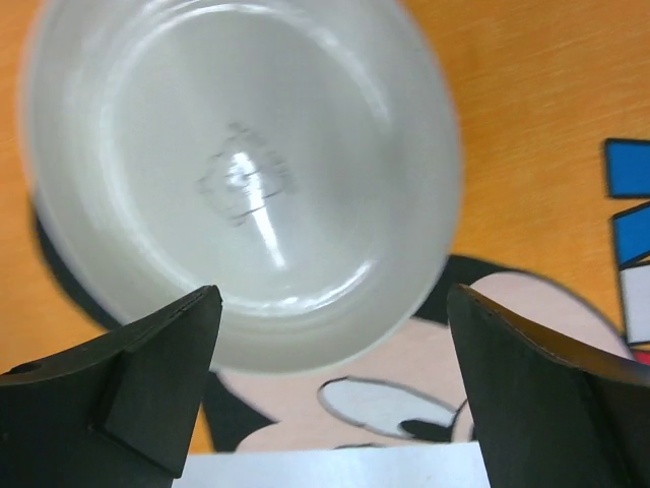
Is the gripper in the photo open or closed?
It is open
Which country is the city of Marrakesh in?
Morocco
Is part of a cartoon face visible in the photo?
Yes, part of a cartoon face with an eye can be seen.
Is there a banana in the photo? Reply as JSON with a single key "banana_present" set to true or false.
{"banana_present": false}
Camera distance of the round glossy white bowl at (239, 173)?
19.1 centimetres
